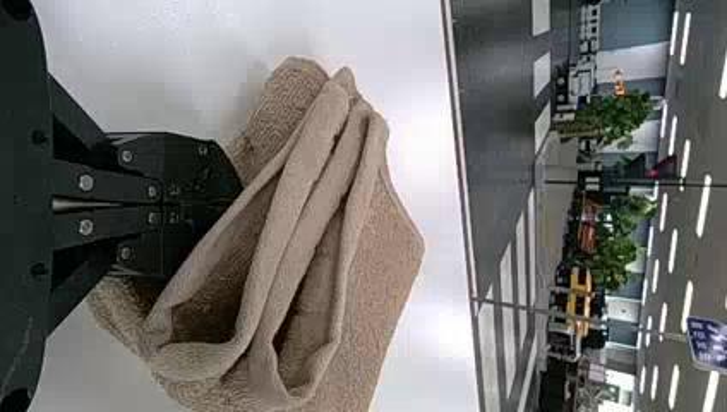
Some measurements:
1. please estimate depth for the surface at [470, 239]
Answer in meters. A rough figure will do. Number only.
3.2
2. Can you tell how far the surface at [503, 241] is from the camera? Answer in meters. A rough figure will do. Number only.
4.0
3. If you measured straight from the surface at [506, 244] to the surface at [470, 239] with a ruler, what would you get? Answer in meters. A rough figure will do. Number only.
1.2
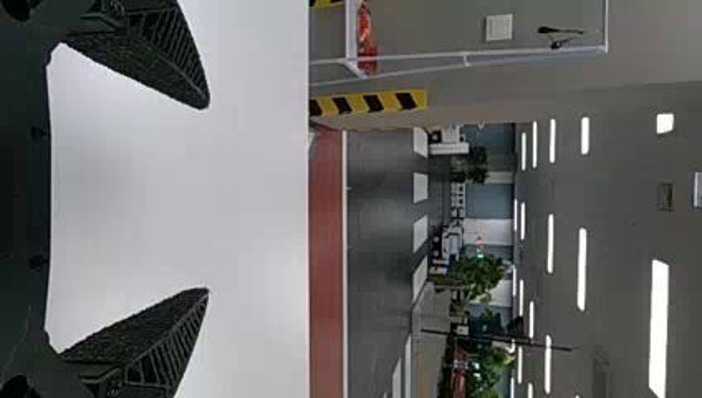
4. please estimate depth for the surface at [411, 324]
Answer in meters. A rough figure will do. Number only.
6.3
5. Can you tell how far the surface at [237, 246] is from the camera? Answer in meters. A rough figure will do. Number only.
0.4
6. If you measured straight from the surface at [401, 269] to the surface at [411, 324] with a ruler, what would you get? Answer in meters. A rough figure will do. Number only.
1.4
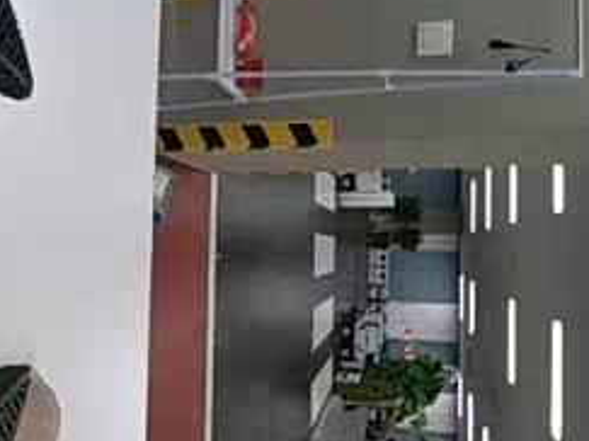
7. please estimate depth for the surface at [294, 69]
Answer in meters. A rough figure will do. Number only.
2.1
8. Can you tell how far the surface at [338, 199] is from the camera? Answer in meters. A rough figure will do. Number only.
9.0
9. If you measured straight from the surface at [578, 52] to the surface at [294, 69] with a ruler, what would you get? Answer in meters. A rough figure will do. Number only.
0.9
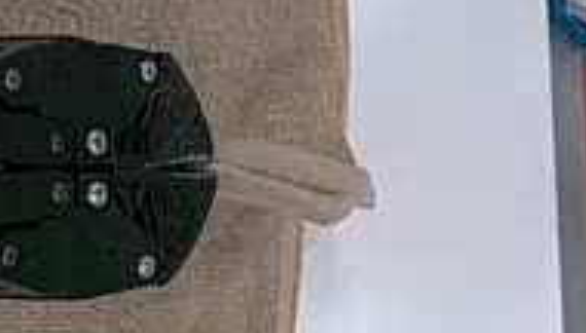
10. please estimate depth for the surface at [319, 78]
Answer in meters. A rough figure will do. Number only.
0.3
11. Can you tell how far the surface at [584, 50] is from the camera? Answer in meters. A rough figure will do. Number only.
2.1
12. If you measured straight from the surface at [522, 272] to the surface at [584, 50] with a ruler, what would you get? Answer in meters. A rough figure will do. Number only.
1.9
